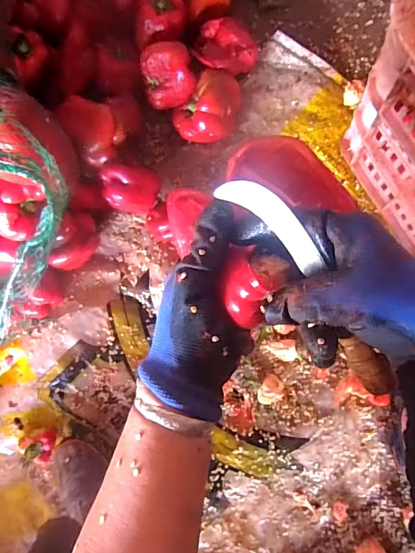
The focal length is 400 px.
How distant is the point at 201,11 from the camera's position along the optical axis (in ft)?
1.994

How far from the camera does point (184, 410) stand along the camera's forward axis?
0.276 m

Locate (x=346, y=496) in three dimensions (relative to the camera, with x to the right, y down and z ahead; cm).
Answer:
(19.8, 31.3, 57.3)

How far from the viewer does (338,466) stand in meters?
0.569

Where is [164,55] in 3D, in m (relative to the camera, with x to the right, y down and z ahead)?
(-0.059, -0.302, 0.551)

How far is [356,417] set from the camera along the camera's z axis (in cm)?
56.6

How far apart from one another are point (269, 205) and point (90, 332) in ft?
1.424

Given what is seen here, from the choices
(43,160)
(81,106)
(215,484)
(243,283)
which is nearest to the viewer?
(243,283)

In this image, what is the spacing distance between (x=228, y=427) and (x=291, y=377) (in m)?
0.119

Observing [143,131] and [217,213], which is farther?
[143,131]

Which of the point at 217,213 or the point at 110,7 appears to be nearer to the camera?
the point at 217,213

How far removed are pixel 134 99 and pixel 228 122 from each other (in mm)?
156

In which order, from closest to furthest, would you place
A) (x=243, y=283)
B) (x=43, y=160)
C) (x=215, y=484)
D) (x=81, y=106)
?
(x=243, y=283) < (x=43, y=160) < (x=81, y=106) < (x=215, y=484)

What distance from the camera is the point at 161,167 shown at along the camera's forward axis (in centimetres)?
63.6

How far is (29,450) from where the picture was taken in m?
0.603

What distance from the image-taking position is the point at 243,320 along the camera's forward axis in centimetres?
28.2

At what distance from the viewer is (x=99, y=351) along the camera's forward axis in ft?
2.035

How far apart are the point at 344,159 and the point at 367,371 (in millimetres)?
407

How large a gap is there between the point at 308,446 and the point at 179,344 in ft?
1.254

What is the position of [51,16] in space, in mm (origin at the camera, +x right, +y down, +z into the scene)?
(-213, -355, 550)

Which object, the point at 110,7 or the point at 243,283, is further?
the point at 110,7

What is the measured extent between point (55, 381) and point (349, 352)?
48.6 centimetres

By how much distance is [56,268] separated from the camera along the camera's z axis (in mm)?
595
